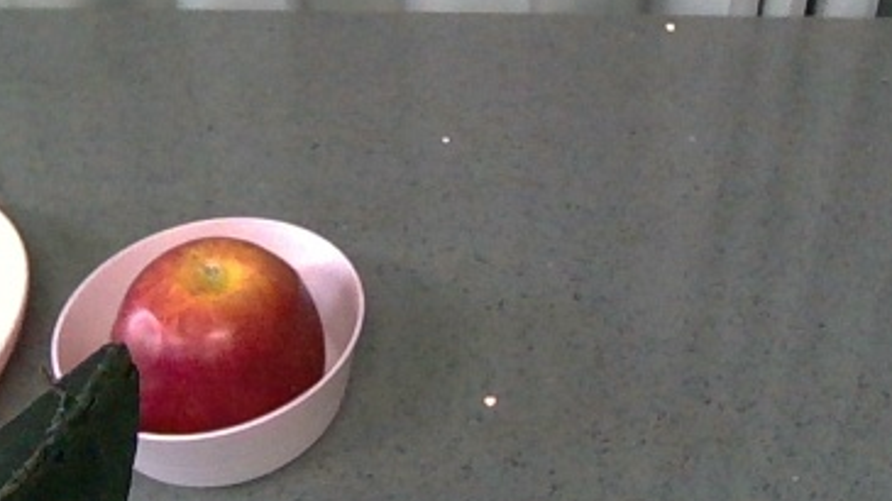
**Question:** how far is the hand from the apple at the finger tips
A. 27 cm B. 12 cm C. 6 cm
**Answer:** A

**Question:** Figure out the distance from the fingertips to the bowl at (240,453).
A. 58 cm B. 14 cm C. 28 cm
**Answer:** C

